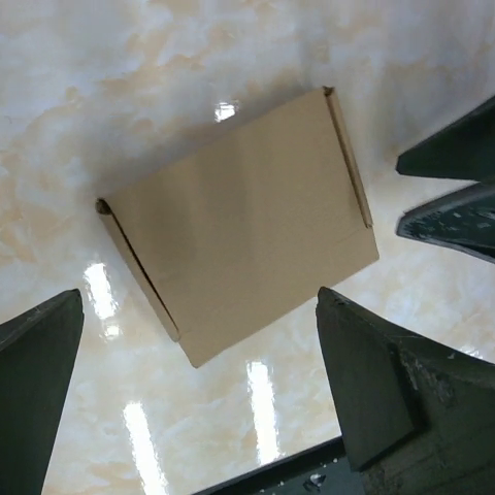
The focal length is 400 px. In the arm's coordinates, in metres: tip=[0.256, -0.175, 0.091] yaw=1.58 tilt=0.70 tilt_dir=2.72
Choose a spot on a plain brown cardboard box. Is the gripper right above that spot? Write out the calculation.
Plain brown cardboard box: pixel (229, 237)
Spot straight below the gripper: (162, 261)
Error right in the image ≈ 0.035 m
Error up in the image ≈ 0.010 m
Image right, in the arm's axes = (cos(yaw), sin(yaw)) = (cos(1.58), sin(1.58)) = (-0.009, 1.000)
Image up, in the arm's axes = (-sin(yaw), cos(yaw)) = (-1.000, -0.009)
Move = error right × image right + error up × image up = 0.035 × (-0.009, 1.000) + 0.010 × (-1.000, -0.009) = (-0.010, 0.035) m
Goal = tip + move = (0.256, -0.175) + (-0.010, 0.035) = (0.246, -0.140) m
Distance to move = √((-0.010)² + 0.035²) = 0.036 m
Lined up (within 0.02 m)? 0.036 ≥ 0.02, so no
